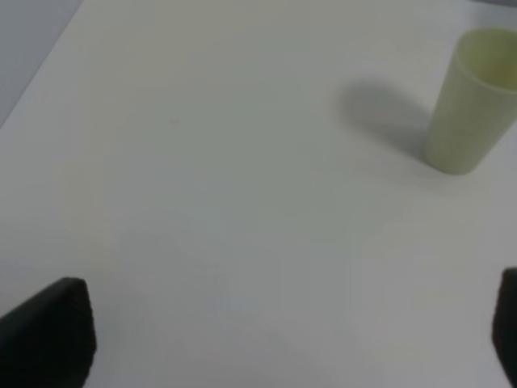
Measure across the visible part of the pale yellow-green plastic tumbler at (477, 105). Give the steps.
True span ~ 12.8 cm
Edges: (454, 174), (504, 29)
Apparent span = sqrt((504 - 454)**2 + (174 - 29)**2) = 153 px
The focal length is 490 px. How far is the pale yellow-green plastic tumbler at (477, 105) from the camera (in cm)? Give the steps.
Distance from the camera = focal length * true span / apparent span = 490 * 12.8 / 153 = 41.0 cm
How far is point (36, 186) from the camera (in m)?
0.432
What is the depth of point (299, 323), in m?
0.357
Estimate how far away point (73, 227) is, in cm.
40.4
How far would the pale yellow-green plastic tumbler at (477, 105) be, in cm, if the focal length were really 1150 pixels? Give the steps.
Distance from the camera = focal length * true span / apparent span = 1150 * 12.8 / 153 = 96.2 cm
